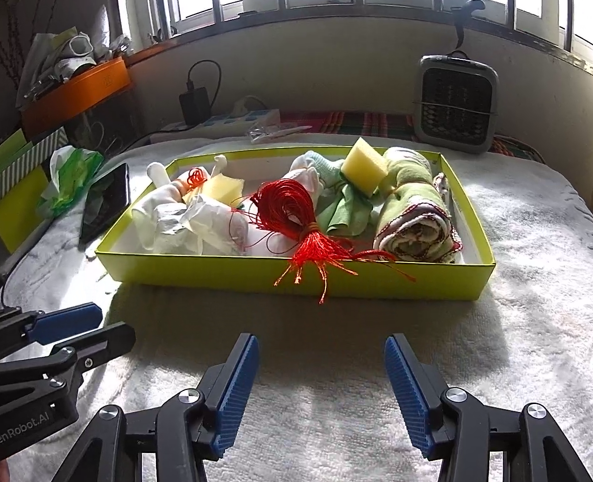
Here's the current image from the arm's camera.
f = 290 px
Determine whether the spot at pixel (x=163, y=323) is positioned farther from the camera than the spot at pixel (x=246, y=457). yes
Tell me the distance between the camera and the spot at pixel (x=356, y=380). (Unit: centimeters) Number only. 13.2
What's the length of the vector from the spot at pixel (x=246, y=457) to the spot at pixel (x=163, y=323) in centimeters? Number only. 10.6
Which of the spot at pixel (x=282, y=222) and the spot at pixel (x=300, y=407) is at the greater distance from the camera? spot at pixel (x=282, y=222)
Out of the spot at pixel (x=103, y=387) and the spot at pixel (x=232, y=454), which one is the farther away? spot at pixel (x=103, y=387)
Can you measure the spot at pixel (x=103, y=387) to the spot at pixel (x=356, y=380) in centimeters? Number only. 16.2
